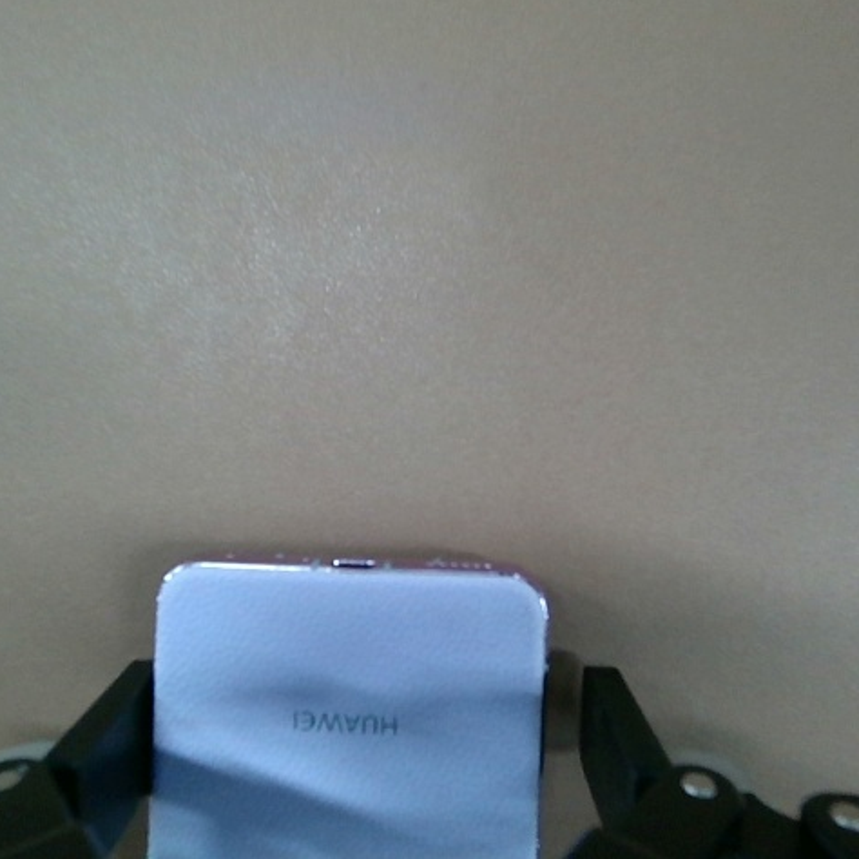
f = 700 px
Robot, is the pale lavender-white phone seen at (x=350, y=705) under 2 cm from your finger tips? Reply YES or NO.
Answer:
NO
